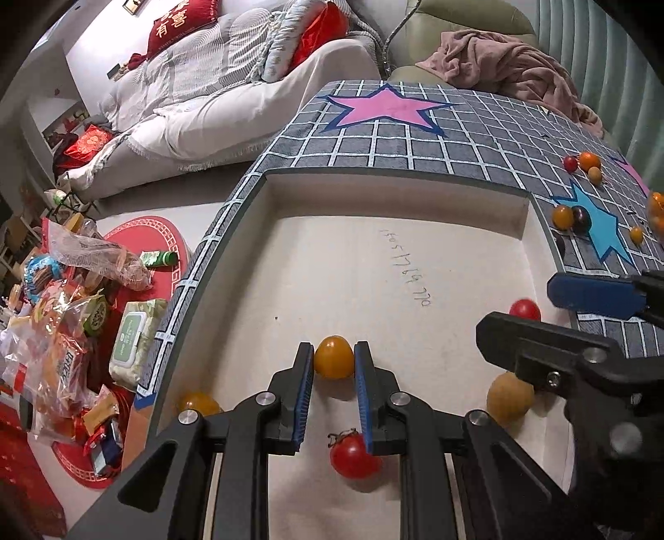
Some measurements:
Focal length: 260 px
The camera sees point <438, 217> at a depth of 17 cm.
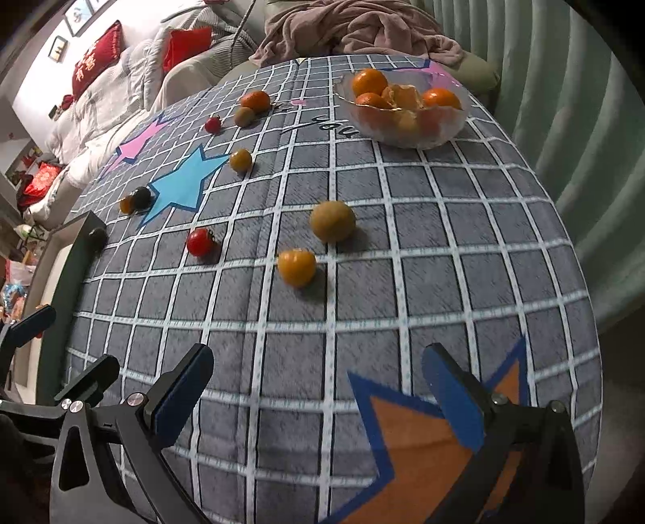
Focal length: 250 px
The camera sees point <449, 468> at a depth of 8 cm.
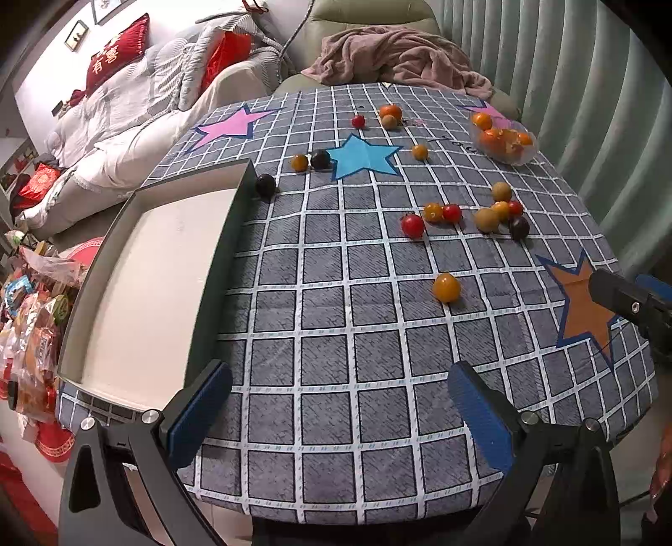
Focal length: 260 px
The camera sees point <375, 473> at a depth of 14 cm.
